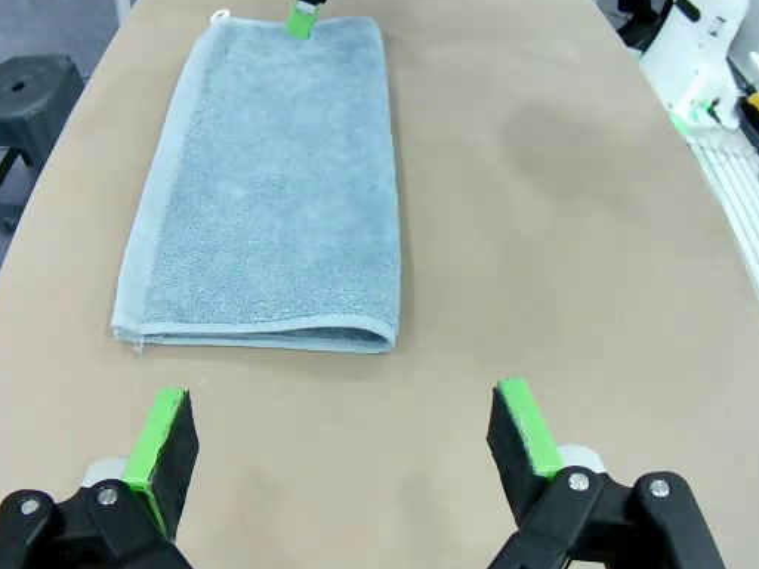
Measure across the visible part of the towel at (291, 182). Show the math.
True span ≈ 18.0 cm
Opposite edges: (148, 177), (395, 186)
Apparent span = √((395 - 148)² + (186 - 177)²) = 247 px
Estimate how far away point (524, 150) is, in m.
0.435
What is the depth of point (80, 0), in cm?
219.4
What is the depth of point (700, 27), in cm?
62.7
